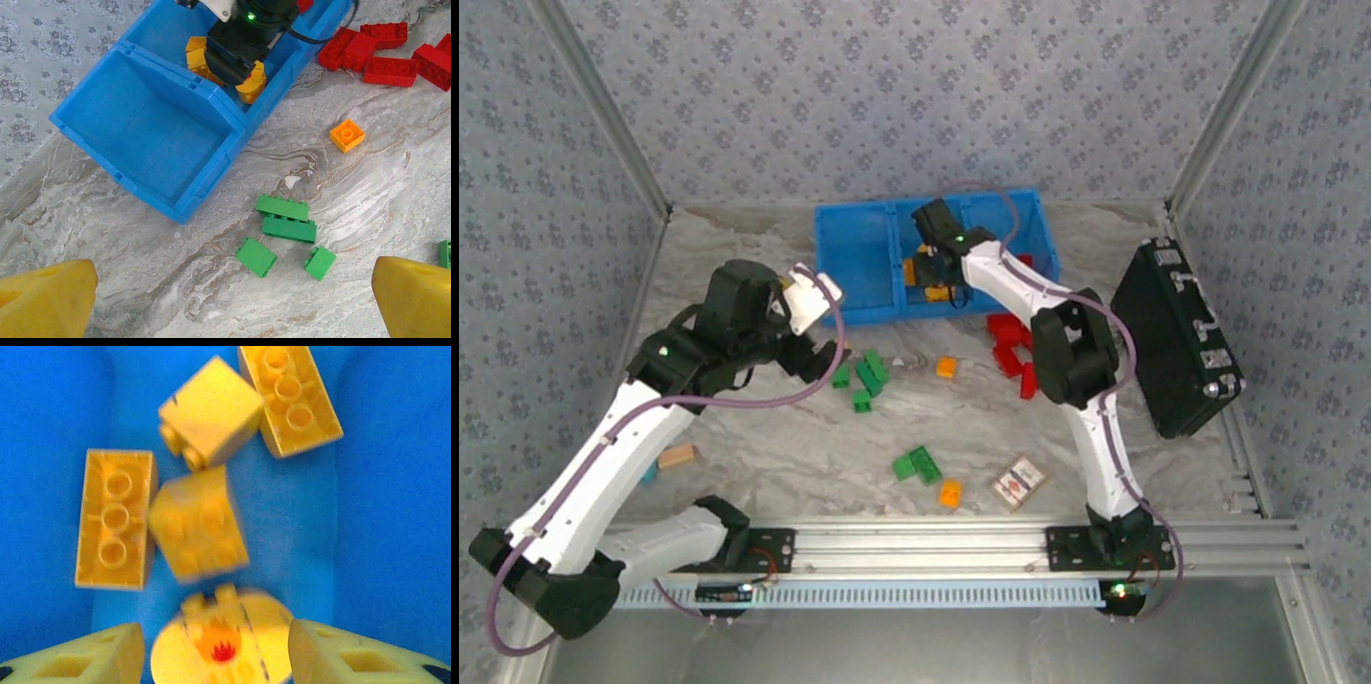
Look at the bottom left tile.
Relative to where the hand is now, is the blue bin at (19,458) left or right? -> Left.
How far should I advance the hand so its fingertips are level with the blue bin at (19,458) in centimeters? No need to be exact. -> 3cm.
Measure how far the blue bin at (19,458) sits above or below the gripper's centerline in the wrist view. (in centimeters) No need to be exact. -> Up 5cm.
